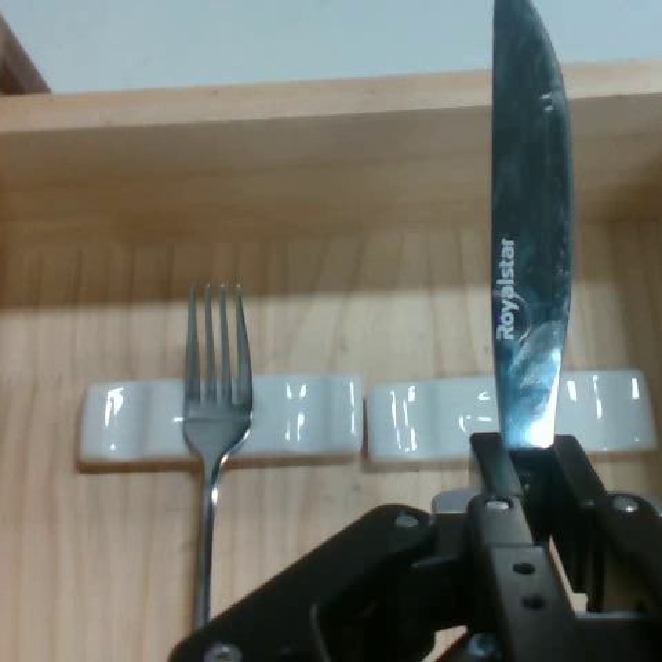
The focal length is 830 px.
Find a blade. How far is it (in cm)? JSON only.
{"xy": [526, 247], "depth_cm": 17.5}
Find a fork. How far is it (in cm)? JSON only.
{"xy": [217, 414], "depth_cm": 34.1}
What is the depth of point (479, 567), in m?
0.118
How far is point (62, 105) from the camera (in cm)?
30.6
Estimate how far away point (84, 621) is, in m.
0.327
